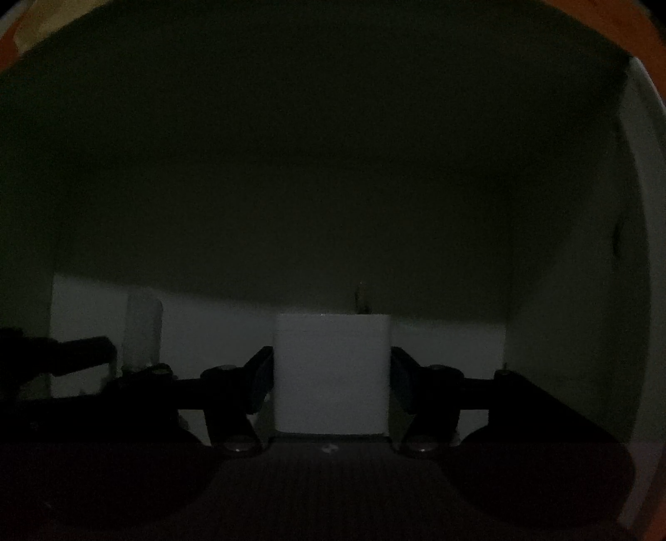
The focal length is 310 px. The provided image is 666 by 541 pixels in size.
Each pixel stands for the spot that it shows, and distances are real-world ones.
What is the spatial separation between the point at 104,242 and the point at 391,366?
0.19 m

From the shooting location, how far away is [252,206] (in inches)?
6.36

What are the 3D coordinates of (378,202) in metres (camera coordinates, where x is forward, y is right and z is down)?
(0.161, 0.021, -0.046)

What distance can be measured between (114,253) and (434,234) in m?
0.20

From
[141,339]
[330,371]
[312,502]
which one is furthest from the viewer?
[141,339]

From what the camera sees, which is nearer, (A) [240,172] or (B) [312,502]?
(B) [312,502]

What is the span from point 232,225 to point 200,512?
0.15m

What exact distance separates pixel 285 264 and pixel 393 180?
0.07 metres

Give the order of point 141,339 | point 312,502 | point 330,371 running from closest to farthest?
1. point 312,502
2. point 330,371
3. point 141,339

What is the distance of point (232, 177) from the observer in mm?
164

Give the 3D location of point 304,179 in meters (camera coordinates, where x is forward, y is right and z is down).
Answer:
(0.163, -0.019, -0.060)

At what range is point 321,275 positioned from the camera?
6.21 inches

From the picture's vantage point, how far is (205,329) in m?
0.16

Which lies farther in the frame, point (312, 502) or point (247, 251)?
point (247, 251)

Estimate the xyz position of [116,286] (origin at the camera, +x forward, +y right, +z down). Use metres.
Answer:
(0.159, -0.141, -0.001)

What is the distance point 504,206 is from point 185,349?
0.660 feet

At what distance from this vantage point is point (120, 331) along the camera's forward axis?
0.16m

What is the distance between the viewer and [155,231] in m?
0.16

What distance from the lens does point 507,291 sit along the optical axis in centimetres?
15.6

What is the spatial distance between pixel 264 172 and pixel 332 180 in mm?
39

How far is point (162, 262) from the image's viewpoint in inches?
6.29

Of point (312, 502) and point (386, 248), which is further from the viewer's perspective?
point (386, 248)

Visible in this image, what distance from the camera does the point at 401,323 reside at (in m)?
0.15
